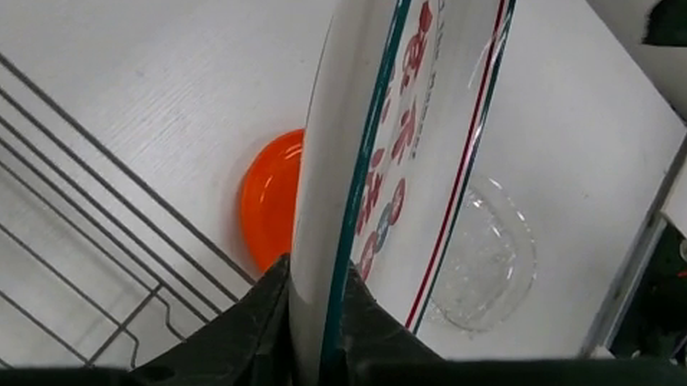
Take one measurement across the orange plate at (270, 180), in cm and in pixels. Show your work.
Physical span ≈ 11.1 cm
Edge pixels: (260, 270), (274, 139)
Apparent span = √((274 - 260)² + (270 - 139)²) = 132 px
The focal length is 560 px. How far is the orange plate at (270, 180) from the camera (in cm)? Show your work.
Depth = focal length × physical span / apparent span = 560 × 11.1 / 132 = 47.1 cm
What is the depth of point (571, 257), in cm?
61.3
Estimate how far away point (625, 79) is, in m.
0.724
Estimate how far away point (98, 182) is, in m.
0.414
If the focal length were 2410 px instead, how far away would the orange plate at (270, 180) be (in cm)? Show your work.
Depth = focal length × physical span / apparent span = 2410 × 11.1 / 132 = 202.7 cm
